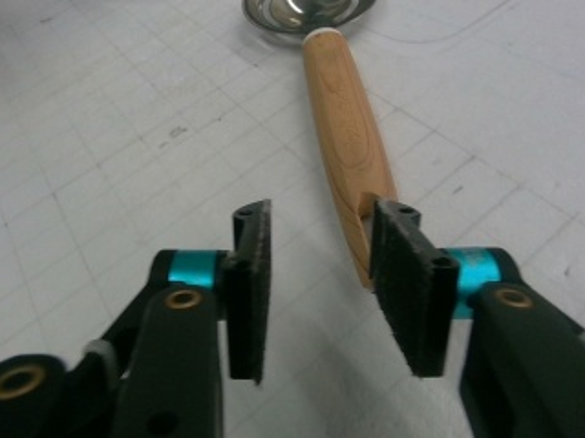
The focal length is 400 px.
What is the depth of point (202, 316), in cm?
6.5
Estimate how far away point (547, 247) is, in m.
0.123
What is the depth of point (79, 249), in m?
0.162
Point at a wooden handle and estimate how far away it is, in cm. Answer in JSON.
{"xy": [348, 130], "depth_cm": 14.6}
